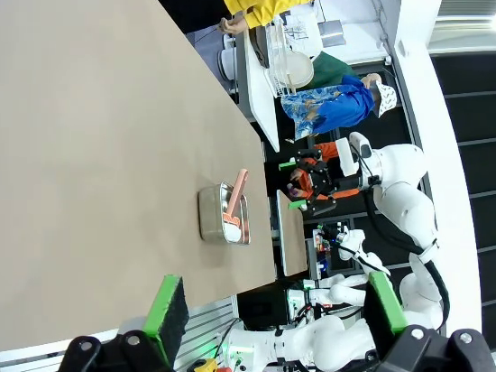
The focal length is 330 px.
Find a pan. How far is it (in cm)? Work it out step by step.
Pixel: (210, 211)
Opposite edges: (221, 182), (225, 243)
Size in the image = √((225 − 221)² + (243 − 182)²) = 61 px
Physical size ≈ 12.0 cm
Distance from the camera = focal length × physical size / size in the image = 330 × 12.0 / 61 = 64.9 cm
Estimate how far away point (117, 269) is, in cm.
37.4
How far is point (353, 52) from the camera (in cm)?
514.2
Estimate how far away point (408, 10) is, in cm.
394.1
